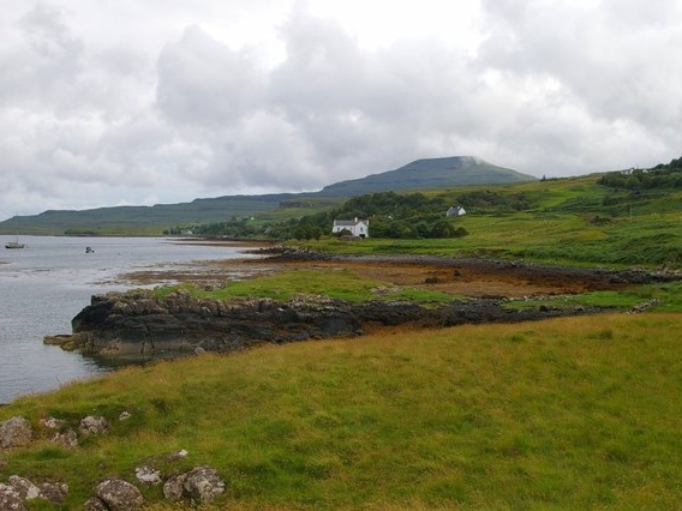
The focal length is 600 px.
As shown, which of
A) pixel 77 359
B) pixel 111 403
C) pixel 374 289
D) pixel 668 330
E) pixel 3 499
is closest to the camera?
pixel 3 499

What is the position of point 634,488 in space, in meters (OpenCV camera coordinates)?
(7.79, 6.20, 16.08)

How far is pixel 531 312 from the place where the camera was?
49915 millimetres

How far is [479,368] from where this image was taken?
25.2 m

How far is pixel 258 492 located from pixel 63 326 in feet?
168

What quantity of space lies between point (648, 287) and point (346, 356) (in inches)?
1641

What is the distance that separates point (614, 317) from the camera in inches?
1342

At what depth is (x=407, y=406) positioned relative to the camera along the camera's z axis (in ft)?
71.4

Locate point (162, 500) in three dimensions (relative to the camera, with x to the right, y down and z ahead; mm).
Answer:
(-4691, 6463, 15729)

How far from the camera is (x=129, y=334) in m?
48.1

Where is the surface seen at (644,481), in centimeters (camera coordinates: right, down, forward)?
(824, 616, 1648)

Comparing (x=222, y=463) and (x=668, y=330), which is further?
(x=668, y=330)

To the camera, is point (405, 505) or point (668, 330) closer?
point (405, 505)

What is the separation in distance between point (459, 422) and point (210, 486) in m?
8.68

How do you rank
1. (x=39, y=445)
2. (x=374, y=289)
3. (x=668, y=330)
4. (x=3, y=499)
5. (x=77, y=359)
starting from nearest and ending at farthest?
(x=3, y=499) < (x=39, y=445) < (x=668, y=330) < (x=77, y=359) < (x=374, y=289)

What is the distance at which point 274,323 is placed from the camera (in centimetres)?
4929

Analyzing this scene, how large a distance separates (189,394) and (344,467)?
8.29 meters

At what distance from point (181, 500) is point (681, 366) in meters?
19.9

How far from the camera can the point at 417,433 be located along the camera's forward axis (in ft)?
64.7

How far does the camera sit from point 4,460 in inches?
670

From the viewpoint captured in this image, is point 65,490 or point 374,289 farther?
point 374,289

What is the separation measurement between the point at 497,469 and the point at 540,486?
1367mm

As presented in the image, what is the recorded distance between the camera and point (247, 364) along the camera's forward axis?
89.3ft
